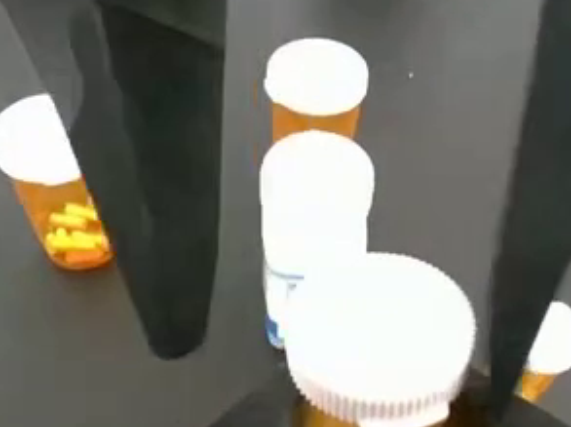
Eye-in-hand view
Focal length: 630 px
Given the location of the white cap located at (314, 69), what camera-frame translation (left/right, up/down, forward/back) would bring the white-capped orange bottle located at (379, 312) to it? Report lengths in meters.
left 0.006 m, then up 0.098 m, then forward 0.196 m
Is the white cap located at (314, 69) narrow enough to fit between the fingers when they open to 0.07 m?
yes
